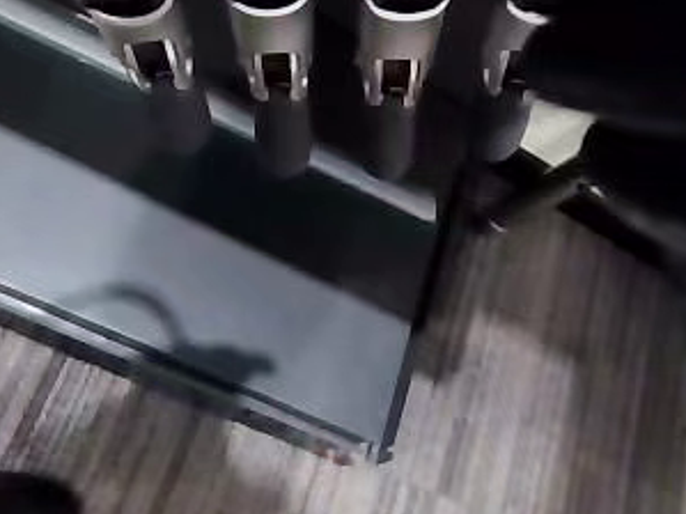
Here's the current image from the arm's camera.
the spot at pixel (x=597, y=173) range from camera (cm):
8.0
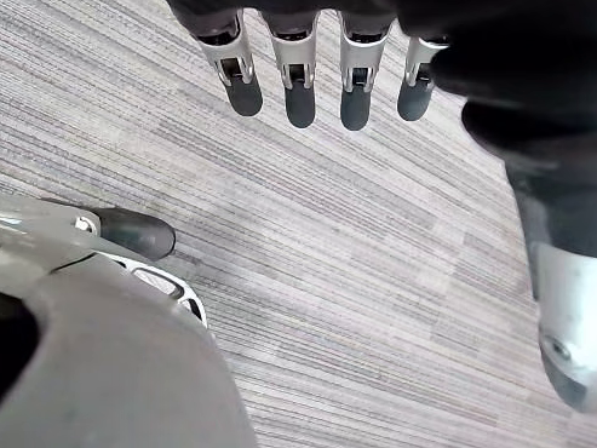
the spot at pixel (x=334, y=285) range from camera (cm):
62.2
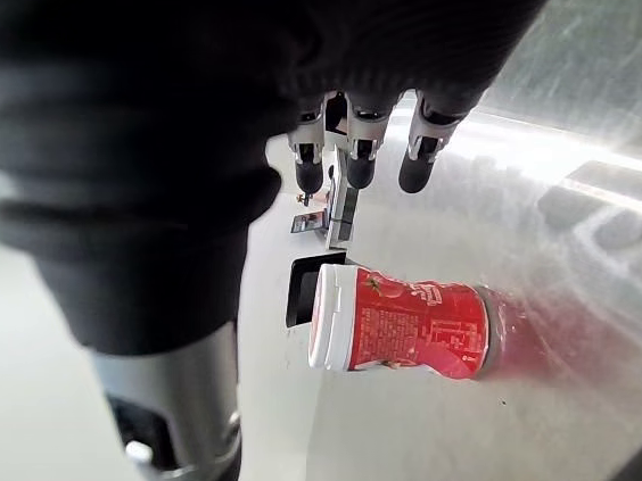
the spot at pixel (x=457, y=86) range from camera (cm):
7.8
